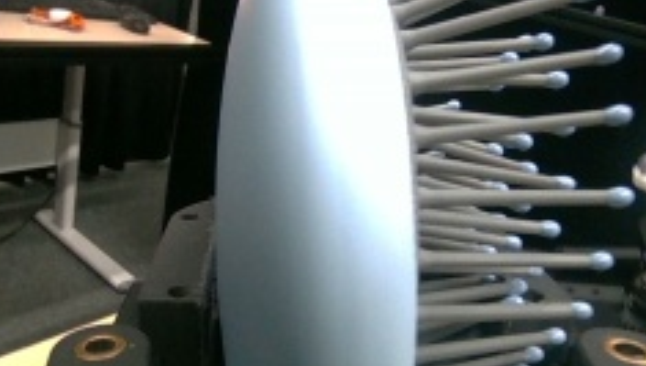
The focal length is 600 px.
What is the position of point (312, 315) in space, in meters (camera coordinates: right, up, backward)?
(-0.001, -0.014, -0.061)

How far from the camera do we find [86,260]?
1.746 metres

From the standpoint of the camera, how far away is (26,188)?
6.775ft

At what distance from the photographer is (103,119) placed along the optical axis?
85.23 inches

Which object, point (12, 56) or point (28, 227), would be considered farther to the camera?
point (28, 227)

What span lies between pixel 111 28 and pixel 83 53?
9.57 inches

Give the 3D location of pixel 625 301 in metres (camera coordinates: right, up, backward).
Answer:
(0.127, -0.050, -0.259)

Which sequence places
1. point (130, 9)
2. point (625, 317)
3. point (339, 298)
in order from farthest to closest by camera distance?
point (130, 9), point (625, 317), point (339, 298)

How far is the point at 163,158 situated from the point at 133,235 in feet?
2.078

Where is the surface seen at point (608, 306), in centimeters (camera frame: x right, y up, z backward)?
(11.9, -5.2, -25.7)

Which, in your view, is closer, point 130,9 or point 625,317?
point 625,317

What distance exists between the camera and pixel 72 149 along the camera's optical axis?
1.755 m

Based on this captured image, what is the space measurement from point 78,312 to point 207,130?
23.85 inches

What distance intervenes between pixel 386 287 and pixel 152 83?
2.348 meters

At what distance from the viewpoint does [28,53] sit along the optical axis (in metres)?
1.050

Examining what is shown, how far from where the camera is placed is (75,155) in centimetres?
177.1

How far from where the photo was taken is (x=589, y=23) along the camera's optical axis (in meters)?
1.195

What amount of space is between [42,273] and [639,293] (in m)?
1.705

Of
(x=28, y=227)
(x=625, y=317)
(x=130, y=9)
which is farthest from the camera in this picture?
(x=28, y=227)

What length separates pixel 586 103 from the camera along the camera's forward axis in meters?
1.212

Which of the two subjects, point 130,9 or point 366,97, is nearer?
point 366,97

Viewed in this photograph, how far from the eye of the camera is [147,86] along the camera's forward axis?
7.425ft

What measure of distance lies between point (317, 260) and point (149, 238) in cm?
201.0
